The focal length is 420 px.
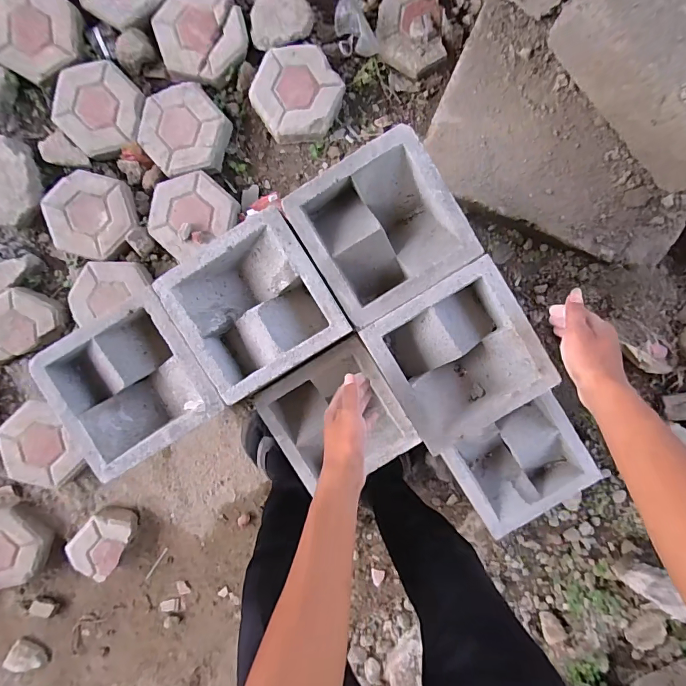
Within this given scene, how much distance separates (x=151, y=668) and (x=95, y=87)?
148.4cm

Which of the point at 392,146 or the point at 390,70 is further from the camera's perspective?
the point at 390,70

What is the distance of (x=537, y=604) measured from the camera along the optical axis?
41.43 inches

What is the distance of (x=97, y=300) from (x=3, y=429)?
0.37 m

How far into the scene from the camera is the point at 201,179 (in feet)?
3.27

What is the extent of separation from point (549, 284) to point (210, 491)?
3.264ft

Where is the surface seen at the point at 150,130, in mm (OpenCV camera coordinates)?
(-466, -515, 1007)

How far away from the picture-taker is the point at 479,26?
2.943ft

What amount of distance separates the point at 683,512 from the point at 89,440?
2.132 feet

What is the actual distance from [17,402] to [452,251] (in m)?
1.10

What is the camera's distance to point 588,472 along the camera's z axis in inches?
25.84

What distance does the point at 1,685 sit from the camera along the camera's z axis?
1078mm

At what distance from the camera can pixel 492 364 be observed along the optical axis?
1.935ft

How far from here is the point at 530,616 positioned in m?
1.05

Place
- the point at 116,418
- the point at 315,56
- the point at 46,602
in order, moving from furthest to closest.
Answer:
the point at 46,602
the point at 315,56
the point at 116,418

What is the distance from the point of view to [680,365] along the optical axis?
1.01 meters

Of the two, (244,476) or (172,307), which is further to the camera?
(244,476)

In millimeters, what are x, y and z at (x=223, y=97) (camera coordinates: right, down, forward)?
(-293, -604, 1022)

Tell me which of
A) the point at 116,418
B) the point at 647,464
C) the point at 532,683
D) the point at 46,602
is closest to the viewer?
the point at 647,464

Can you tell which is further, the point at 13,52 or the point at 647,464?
the point at 13,52

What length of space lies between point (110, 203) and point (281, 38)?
0.56 meters

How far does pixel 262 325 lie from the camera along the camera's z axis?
559 mm

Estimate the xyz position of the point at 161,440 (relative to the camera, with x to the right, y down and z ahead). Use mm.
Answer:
(-248, 133, 568)
